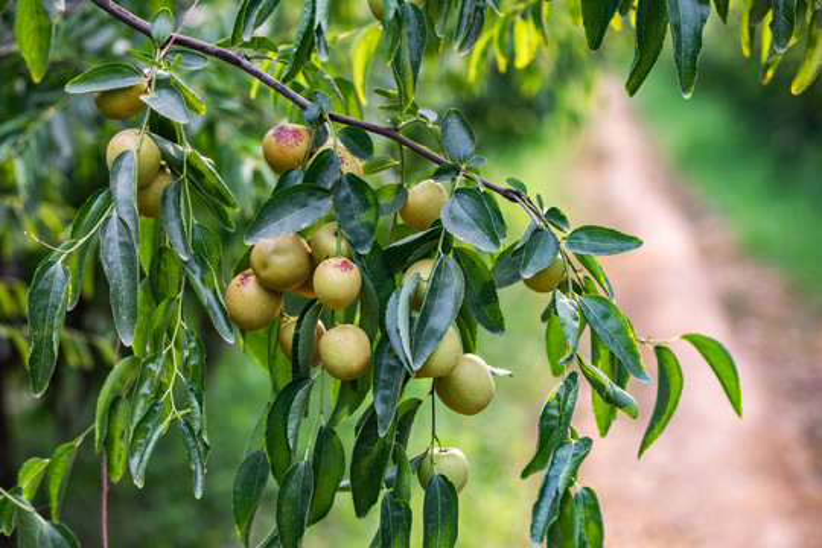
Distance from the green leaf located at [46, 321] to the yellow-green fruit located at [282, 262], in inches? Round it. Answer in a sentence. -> The yellow-green fruit located at [282, 262] and the green leaf located at [46, 321] are 4 inches apart.
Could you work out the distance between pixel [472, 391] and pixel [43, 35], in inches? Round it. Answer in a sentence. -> Pixel [472, 391] and pixel [43, 35] are 11 inches apart.
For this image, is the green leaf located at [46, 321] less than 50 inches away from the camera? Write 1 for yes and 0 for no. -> 1
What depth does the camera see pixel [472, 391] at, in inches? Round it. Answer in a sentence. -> The distance between the lens and pixel [472, 391] is 23 inches.
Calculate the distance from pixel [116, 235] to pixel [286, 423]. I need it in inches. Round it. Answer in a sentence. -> The estimated distance from pixel [286, 423] to pixel [116, 235] is 5 inches.
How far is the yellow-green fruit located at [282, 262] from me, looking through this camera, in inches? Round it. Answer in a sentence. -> The yellow-green fruit located at [282, 262] lies at roughly 23 inches from the camera.
